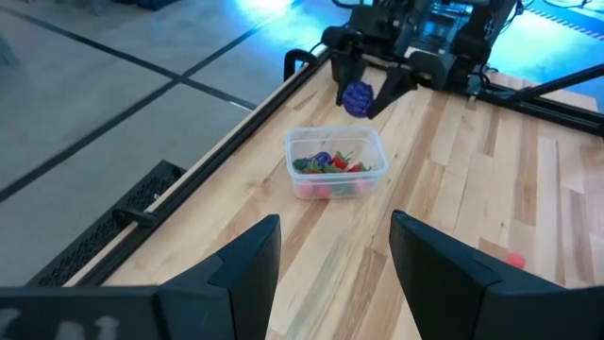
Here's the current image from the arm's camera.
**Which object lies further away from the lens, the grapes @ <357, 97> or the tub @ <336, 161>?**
The tub, it's more distant.

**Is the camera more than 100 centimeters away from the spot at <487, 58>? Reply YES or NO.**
NO

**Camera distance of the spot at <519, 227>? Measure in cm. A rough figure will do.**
Depth: 56 centimeters.

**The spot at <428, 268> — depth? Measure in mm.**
Approximately 77 millimeters.

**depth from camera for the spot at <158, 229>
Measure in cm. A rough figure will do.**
I'd estimate 51 centimeters.

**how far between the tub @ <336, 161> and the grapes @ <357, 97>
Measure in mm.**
approx 181 millimeters

